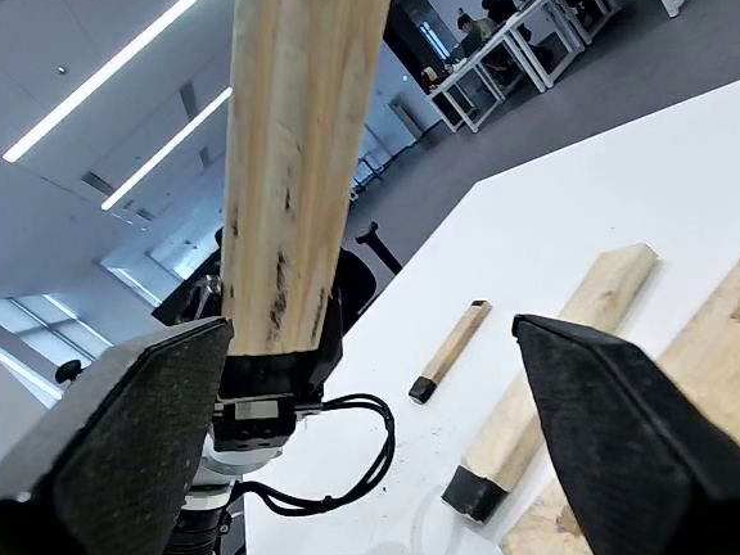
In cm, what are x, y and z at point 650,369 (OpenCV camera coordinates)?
(4.6, 1.5, 6.2)

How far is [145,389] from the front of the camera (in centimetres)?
6.6

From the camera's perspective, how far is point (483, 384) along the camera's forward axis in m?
0.35

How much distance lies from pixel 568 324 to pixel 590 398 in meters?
0.02

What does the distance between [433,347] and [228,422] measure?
12.45 inches

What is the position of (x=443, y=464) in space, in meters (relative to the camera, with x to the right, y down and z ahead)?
(0.061, 0.155, 0.313)

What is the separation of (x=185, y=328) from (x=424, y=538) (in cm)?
27.5

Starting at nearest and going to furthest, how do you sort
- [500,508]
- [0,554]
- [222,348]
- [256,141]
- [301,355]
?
[0,554]
[222,348]
[256,141]
[301,355]
[500,508]

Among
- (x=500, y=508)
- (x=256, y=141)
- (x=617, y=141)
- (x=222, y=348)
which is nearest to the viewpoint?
(x=222, y=348)

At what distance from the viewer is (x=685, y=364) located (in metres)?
0.20

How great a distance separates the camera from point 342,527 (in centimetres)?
34.9

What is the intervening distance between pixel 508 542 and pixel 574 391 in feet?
0.58

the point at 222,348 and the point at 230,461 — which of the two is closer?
the point at 222,348

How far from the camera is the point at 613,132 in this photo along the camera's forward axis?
52.6cm

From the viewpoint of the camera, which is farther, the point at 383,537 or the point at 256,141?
the point at 383,537

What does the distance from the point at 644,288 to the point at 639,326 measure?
40mm

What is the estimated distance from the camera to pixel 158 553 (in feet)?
0.23

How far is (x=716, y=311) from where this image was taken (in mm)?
211

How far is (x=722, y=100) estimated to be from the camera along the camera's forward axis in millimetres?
394

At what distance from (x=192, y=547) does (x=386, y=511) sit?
153 mm

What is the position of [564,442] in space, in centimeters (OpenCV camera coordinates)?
(3.9, 3.3, 7.5)

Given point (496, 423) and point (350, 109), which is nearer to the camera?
point (350, 109)

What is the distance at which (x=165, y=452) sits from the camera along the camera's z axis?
2.78 inches
